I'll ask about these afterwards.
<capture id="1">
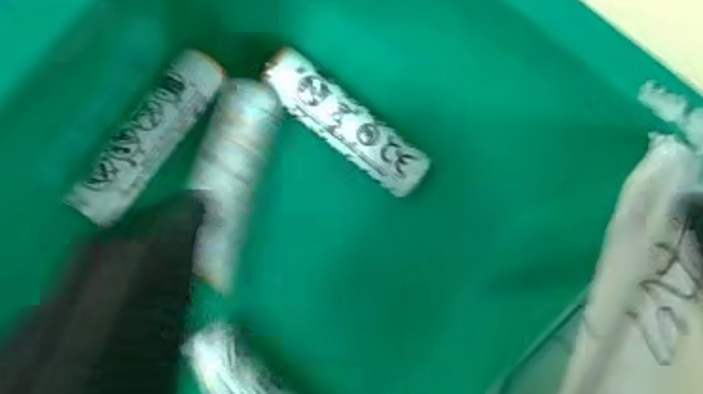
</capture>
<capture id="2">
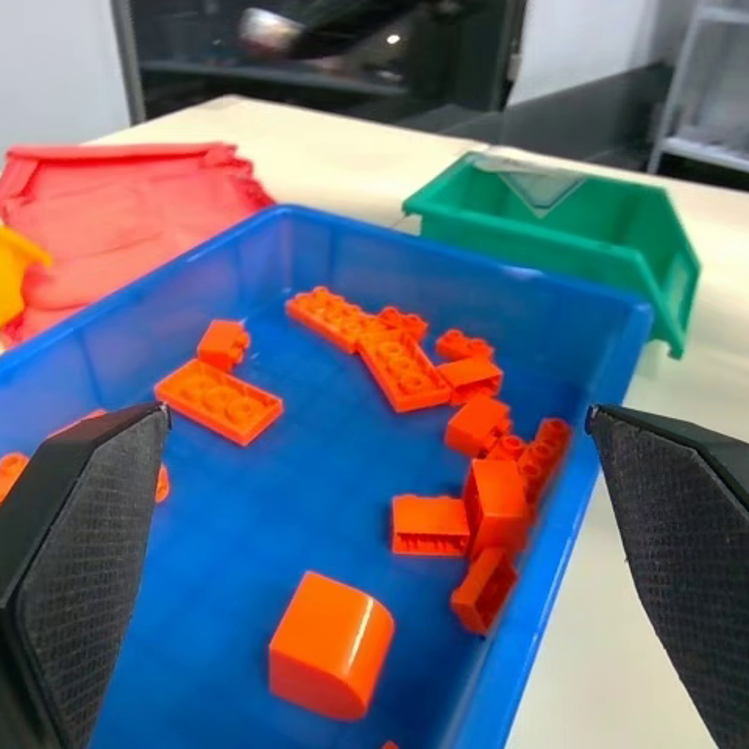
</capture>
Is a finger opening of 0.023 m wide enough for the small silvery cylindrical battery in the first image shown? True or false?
True
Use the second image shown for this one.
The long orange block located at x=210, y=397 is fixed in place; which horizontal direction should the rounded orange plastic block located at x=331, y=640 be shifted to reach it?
Left
